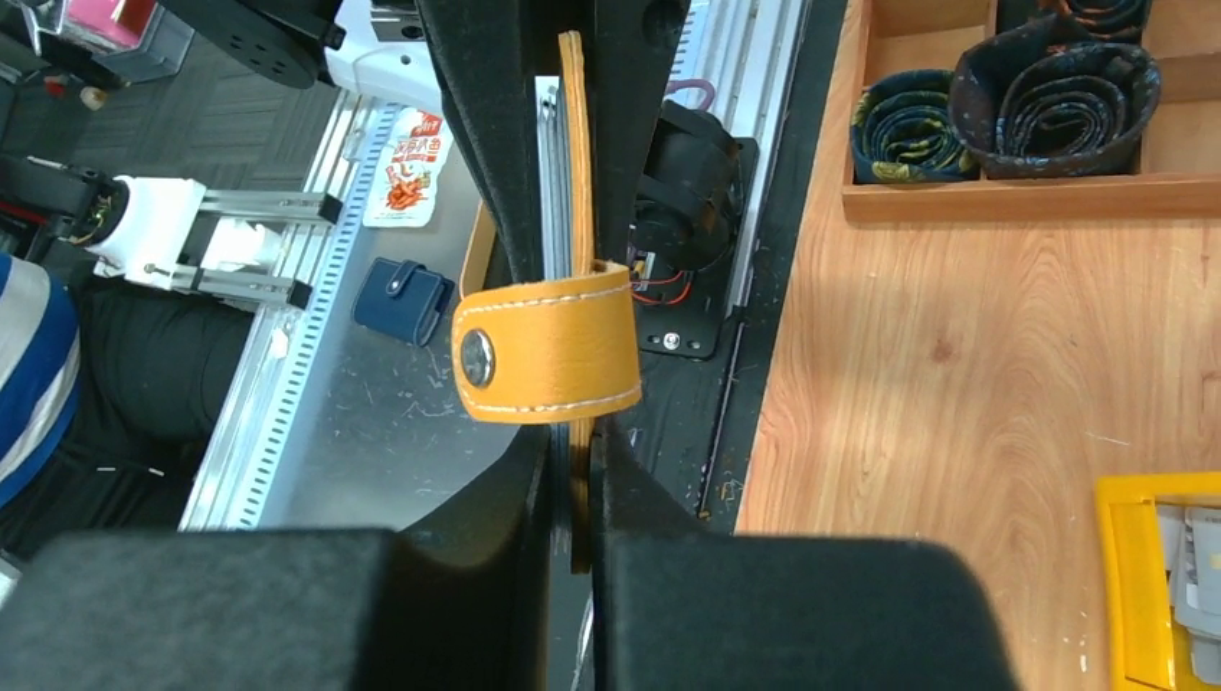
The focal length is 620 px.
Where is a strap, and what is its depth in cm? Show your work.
Location: (544, 334)
Edge pixels: (454, 358), (634, 334)
Size in pixels = √((634 - 454)² + (358 - 334)²) = 182 px
True size ≈ 3.2 cm
Distance = focal length · true size / size in pixels = 620 · 3.2 / 182 = 10.9 cm
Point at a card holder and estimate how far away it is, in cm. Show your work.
Location: (405, 291)
Edge pixels: (387, 335), (418, 263)
Size in pixels = √((418 - 387)² + (335 - 263)²) = 78 px
True size ≈ 7.9 cm
Distance = focal length · true size / size in pixels = 620 · 7.9 / 78 = 62.8 cm
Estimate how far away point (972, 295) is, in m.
0.432
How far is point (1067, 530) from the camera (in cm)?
37.3
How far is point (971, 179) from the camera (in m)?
0.414
